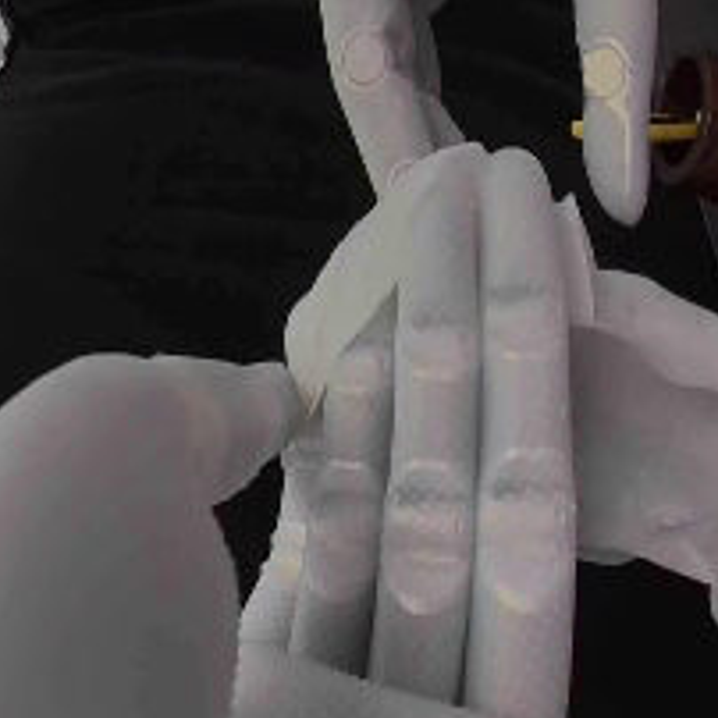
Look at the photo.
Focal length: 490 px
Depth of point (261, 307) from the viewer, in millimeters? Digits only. 734
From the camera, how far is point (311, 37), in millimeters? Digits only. 1031
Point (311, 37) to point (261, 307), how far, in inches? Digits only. 23.8
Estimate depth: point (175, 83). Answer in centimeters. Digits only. 97.7
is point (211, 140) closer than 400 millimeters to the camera No
